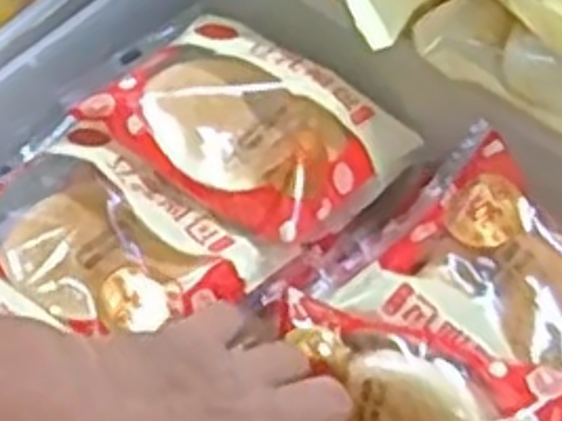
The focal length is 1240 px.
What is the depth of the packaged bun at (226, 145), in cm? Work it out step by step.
Edges: (159, 47), (342, 230)
True span ≈ 10.1 cm
Apparent span = √((342 - 159)² + (230 - 47)²) = 259 px
Distance from the camera = focal length × true span / apparent span = 1240 × 10.1 / 259 = 48.4 cm
